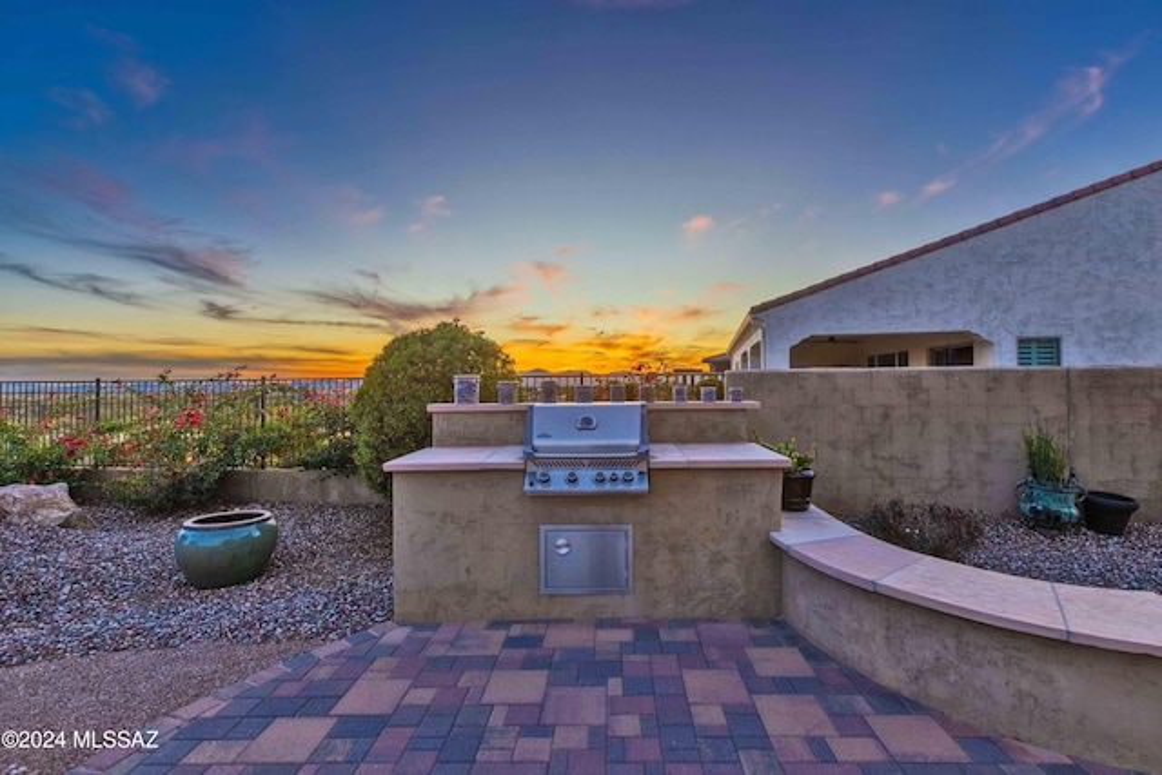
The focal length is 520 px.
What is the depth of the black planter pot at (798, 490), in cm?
402.0
